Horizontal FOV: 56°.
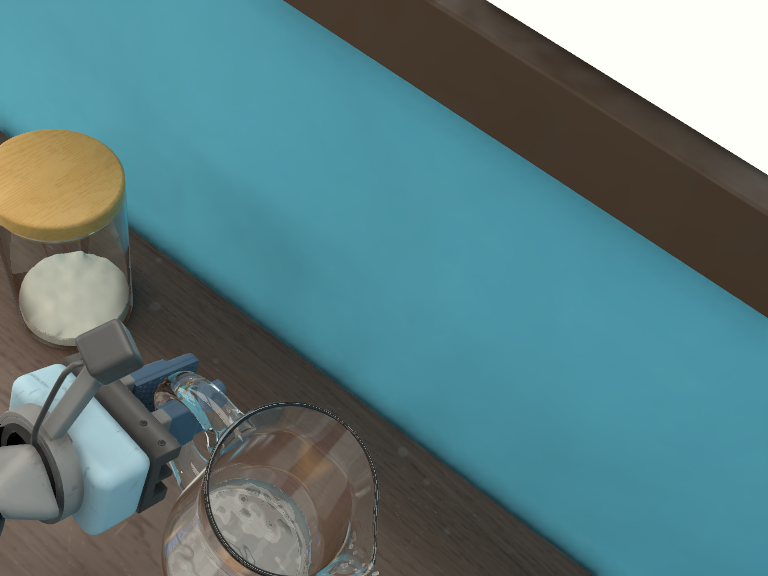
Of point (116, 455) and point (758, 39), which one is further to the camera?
point (116, 455)

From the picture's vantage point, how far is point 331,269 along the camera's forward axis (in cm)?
59.3

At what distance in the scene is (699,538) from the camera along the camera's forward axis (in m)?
0.54

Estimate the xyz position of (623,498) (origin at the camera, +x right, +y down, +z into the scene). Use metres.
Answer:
(0.188, 0.165, 0.564)

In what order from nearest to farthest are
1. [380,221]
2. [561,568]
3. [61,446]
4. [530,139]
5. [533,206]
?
[530,139]
[61,446]
[533,206]
[380,221]
[561,568]

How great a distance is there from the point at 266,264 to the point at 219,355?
4.26 inches

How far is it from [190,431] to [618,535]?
36.2 cm

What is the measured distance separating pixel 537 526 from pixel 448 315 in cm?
24.9

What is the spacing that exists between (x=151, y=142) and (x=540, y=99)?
39.4 cm

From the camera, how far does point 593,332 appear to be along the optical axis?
0.47m

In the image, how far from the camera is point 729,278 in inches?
13.88

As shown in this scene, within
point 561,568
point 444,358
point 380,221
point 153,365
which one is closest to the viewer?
point 153,365

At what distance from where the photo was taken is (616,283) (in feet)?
1.43

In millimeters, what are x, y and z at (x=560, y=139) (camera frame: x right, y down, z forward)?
(88, -74, 357)

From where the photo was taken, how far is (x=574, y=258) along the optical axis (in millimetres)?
442

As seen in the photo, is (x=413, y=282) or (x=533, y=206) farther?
(x=413, y=282)

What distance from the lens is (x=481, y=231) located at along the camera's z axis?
1.548 feet

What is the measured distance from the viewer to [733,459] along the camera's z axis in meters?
0.47

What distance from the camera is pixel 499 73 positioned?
0.35 metres

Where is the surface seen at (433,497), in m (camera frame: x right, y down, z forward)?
(0.045, 0.192, 0.660)

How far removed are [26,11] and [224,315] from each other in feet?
1.04

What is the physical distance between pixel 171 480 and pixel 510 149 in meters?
0.40
